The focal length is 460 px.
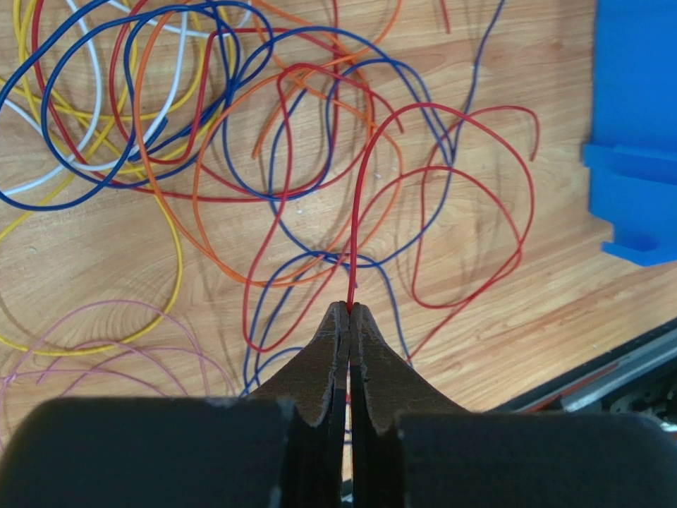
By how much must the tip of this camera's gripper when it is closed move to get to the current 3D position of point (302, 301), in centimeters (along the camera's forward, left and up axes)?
(11.6, 2.4, -0.7)

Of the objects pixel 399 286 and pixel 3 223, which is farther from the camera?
pixel 399 286

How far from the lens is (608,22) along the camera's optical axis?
275mm

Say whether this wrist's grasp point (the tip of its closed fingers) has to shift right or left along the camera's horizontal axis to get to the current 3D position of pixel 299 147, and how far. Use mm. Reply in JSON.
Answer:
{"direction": "left", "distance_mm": 24}

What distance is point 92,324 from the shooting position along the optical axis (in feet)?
0.738

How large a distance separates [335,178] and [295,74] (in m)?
0.054

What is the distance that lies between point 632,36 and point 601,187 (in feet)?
0.312

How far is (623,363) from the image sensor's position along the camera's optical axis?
415 millimetres

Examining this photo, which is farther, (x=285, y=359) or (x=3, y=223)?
(x=285, y=359)

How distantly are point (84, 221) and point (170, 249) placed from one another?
0.039 meters

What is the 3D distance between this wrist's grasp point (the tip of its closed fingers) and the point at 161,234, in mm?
120

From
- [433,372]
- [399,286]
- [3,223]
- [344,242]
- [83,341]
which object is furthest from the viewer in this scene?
[433,372]

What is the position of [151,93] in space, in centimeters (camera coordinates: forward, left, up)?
(20.3, 8.2, 7.0)

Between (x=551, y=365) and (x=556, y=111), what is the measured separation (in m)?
0.206

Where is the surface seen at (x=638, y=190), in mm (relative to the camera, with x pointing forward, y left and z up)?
(282, -190, 40)

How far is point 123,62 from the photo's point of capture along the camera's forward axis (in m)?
0.195

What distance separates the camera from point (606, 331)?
390 mm

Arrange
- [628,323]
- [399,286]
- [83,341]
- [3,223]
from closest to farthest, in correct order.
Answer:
[3,223] < [83,341] < [399,286] < [628,323]

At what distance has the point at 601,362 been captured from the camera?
0.403 meters

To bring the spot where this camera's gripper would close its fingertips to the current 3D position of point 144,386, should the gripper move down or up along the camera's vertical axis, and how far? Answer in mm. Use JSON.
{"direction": "down", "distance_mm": 51}

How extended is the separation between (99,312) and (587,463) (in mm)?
236

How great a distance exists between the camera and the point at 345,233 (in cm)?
26.2

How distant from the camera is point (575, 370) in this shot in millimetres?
394

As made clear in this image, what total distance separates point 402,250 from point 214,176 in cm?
12.0

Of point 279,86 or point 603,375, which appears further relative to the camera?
point 603,375

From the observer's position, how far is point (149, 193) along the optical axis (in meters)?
0.211

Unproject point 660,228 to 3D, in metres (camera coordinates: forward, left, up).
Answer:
(0.275, -0.199, 0.016)
